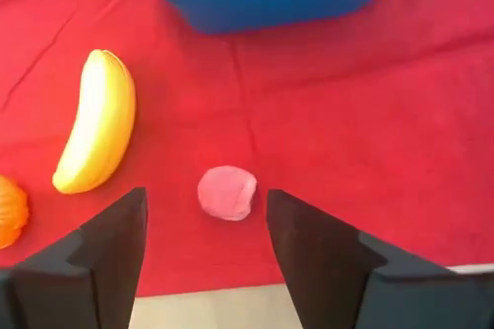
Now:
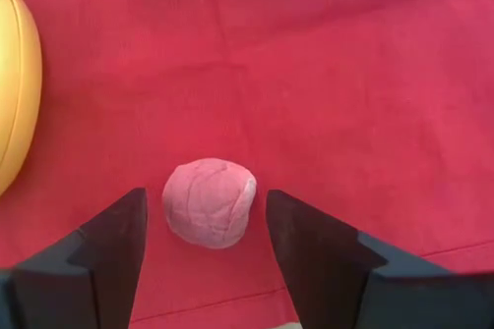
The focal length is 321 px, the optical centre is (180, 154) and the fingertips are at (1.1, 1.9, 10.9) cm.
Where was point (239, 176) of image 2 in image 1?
[244, 177]
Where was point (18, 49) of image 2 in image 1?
[125, 99]
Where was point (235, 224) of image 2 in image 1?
[240, 205]
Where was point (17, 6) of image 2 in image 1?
[126, 76]
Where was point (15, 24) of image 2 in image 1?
[124, 86]
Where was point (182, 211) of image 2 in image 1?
[209, 196]
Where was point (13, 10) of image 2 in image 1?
[124, 78]
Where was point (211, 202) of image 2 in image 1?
[226, 191]
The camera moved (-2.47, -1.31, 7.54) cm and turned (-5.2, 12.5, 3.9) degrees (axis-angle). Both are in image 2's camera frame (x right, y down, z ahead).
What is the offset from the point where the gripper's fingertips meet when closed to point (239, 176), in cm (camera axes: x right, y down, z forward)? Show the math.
In image 1: (244, 177)
Lens distortion: small
Corrected for the turn = (244, 177) rotated by (5.2, -12.5, -3.9) degrees = (173, 146)
Disparity in x = 173 - 239 = -66 px
Pixels from centre = 173 - 180 = -7 px
Depth = (focal length * move right - pixels from centre * move ahead) / disparity = (321 * (-2.47) - (-7) * 7.54) / (-66) = (-792.87 - (-52.78)) / (-66) = -740.09 / (-66) = 11.2 cm
Right of the camera = (x - centre x) * depth / focal length = (239 - 180) * 11.2 / 321 = 2.1 cm
Down from the camera = (y - centre y) * depth / focal length = (176 - 154) * 11.2 / 321 = 0.8 cm
Offset = (right, down, depth) - fingertips = (2.1, 0.8, 11.2) - (1.1, 1.9, 10.9) = (1.0, -1.1, 0.3) cm
Would the fingertips close on that exact spot? maybe
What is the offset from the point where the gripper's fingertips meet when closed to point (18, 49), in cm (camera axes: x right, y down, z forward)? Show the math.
In image 1: (125, 99)
Lens distortion: small
Corrected for the turn = (125, 99) rotated by (5.2, -12.5, -3.9) degrees = (42, 70)
Disparity in x = 42 - 18 = 24 px
Pixels from centre = 42 - 180 = -138 px
Depth = (focal length * move right - pixels from centre * move ahead) / disparity = (321 * (-2.47) - (-138) * 7.54) / 24 = (-792.87 - (-1040.52)) / 24 = 247.65 / 24 = 10.3 cm
Right of the camera = (x - centre x) * depth / focal length = (18 - 180) * 10.3 / 321 = -5.2 cm
Down from the camera = (y - centre y) * depth / focal length = (49 - 154) * 10.3 / 321 = -3.4 cm
Offset = (right, down, depth) - fingertips = (-5.2, -3.4, 10.3) - (1.1, 1.9, 10.9) = (-6.3, -5.3, -0.6) cm
Would the fingertips close on that exact spot? no
